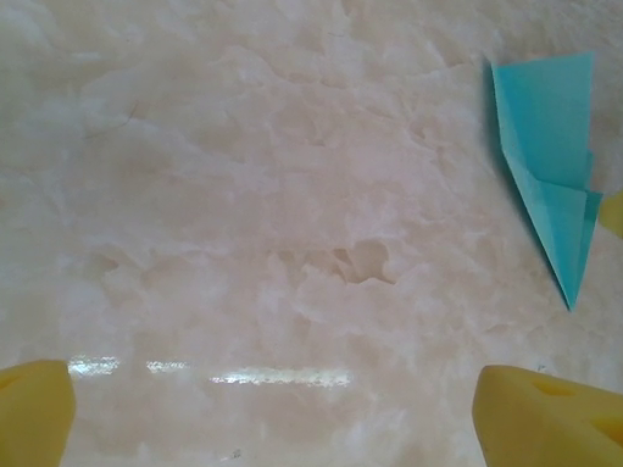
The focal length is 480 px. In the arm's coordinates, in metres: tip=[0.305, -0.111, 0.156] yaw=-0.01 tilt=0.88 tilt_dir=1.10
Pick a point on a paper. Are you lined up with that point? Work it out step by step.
Paper: at (541, 96)
Spot straight below the gripper: (119, 372)
Error right in the picture ~ 0.293 m
Error up in the picture ~ 0.206 m
Picture right, in the arm's axes = (cos(yaw), sin(yaw)) = (cos(-0.01), sin(-0.01)) = (1.000, -0.010)
Picture up, in the arm's axes = (-sin(yaw), cos(yaw)) = (0.010, 1.000)
Move = error right * picture right + error up * picture up = 0.293 * (1.000, -0.010) + 0.206 * (0.010, 1.000) = (0.295, 0.203) m
Goal = tip + move = (0.305, -0.111) + (0.295, 0.203) = (0.600, 0.092) m
Distance to move = sqrt(0.295**2 + 0.203**2) = 0.358 m
Lined up (within 0.02 m)? 0.358 >= 0.02, so no
